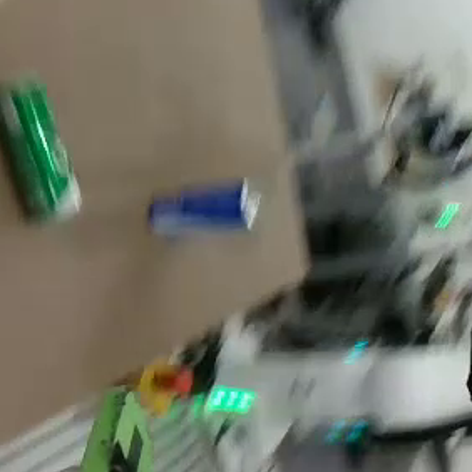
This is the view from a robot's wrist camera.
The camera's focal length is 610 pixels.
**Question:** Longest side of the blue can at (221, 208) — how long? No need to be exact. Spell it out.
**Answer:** Thirteen centimetres.

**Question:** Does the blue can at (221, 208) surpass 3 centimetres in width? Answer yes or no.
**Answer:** Yes.

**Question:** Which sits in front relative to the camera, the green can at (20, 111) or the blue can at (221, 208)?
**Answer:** The green can.

